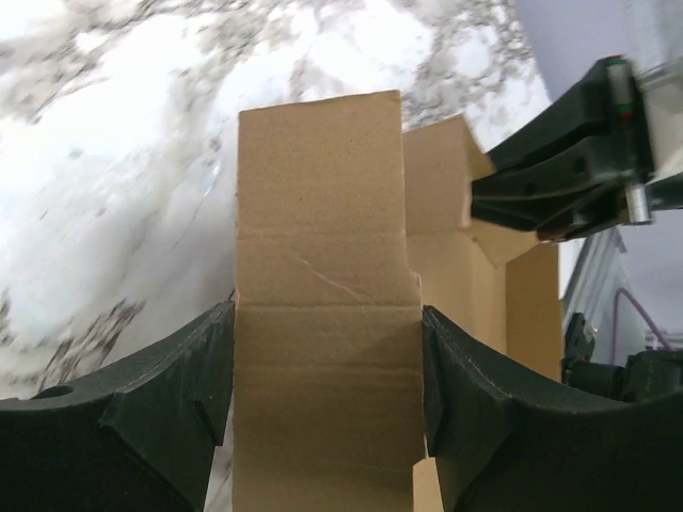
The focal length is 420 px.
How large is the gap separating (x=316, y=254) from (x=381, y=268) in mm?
22

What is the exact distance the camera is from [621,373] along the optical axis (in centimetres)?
49.5

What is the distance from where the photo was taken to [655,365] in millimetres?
451

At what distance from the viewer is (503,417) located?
0.062 m

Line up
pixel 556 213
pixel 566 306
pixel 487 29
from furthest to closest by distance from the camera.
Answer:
pixel 566 306 > pixel 487 29 > pixel 556 213

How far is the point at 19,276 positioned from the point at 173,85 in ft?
0.424

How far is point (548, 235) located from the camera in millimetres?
264

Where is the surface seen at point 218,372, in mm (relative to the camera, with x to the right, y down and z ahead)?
(-35, 31, 115)

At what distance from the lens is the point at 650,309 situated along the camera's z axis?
2.482ft

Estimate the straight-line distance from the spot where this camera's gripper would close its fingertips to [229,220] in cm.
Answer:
13.4

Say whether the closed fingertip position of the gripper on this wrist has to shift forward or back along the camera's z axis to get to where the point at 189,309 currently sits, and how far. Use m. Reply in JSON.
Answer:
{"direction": "forward", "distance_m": 0.090}

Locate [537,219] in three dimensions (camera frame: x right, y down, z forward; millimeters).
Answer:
(120, -26, 259)

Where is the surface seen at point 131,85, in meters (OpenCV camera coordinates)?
(-0.116, -0.095, 0.225)

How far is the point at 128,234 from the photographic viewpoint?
0.220 metres

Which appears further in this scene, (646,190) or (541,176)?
(541,176)

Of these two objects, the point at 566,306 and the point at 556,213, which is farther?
the point at 566,306

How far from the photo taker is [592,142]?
7.51 inches

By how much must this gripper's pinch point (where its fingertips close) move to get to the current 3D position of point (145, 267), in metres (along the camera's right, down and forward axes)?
(-0.101, -0.016, 0.076)

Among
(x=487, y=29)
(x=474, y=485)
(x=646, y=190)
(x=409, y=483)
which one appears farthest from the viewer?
(x=487, y=29)

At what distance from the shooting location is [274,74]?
0.932 feet

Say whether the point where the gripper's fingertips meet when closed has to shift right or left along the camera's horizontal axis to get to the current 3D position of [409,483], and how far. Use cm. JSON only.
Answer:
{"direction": "right", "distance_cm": 2.6}

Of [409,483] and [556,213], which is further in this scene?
[556,213]

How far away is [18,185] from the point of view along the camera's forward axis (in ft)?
0.626

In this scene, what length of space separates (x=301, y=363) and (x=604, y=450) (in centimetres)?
9.8

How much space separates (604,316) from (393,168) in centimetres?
66.5

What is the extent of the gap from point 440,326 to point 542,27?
56.9 cm

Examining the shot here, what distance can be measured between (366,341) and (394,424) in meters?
0.026
